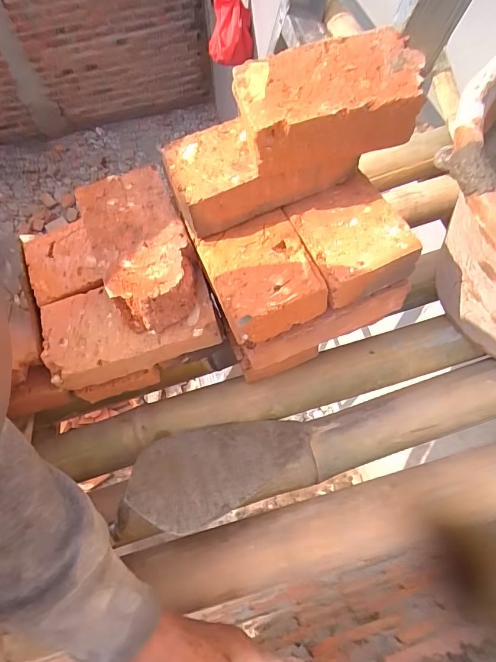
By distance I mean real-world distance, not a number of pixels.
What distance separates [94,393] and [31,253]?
5.94 inches

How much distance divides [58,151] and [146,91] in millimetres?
630

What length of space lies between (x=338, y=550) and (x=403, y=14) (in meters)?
0.601

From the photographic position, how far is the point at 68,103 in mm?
2209

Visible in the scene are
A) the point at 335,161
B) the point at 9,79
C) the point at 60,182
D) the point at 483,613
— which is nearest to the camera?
the point at 335,161

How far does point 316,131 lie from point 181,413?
0.284 m

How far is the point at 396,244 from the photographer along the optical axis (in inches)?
12.43

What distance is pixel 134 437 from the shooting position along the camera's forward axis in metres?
0.403

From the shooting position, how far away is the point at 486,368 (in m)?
0.413

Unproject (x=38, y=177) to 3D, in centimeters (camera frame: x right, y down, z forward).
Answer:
(-126.0, -92.3, 240.9)

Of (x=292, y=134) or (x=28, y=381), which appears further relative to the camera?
(x=28, y=381)

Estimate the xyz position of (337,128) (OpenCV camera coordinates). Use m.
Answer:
(0.063, -0.142, 0.282)

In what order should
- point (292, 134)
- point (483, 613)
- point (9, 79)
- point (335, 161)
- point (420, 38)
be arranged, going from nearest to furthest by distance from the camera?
point (292, 134) < point (335, 161) < point (483, 613) < point (420, 38) < point (9, 79)

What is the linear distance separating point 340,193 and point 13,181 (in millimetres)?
2657

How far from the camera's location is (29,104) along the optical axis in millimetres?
2152

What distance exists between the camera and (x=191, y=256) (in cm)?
34.8

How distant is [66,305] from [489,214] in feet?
1.141

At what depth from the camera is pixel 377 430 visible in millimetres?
399

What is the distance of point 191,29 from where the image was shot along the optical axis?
205.6cm

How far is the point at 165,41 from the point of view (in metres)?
2.049

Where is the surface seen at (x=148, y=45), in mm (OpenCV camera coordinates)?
(-496, -1417, 1994)

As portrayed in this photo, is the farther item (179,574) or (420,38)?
(420,38)

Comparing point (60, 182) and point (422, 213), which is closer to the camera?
point (422, 213)
